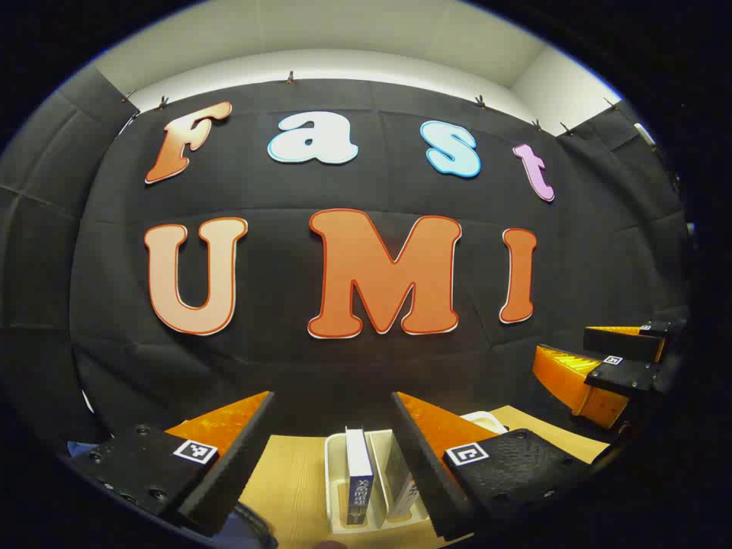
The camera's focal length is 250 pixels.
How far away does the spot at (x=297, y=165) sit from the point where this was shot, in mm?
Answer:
about 494 mm
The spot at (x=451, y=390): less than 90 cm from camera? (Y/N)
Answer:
Y
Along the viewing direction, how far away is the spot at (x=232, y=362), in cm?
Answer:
about 45.5 cm
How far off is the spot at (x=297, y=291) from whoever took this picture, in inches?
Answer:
about 18.8 in
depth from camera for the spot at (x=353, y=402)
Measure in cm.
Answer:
about 50.5 cm
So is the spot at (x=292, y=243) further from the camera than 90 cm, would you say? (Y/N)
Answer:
N
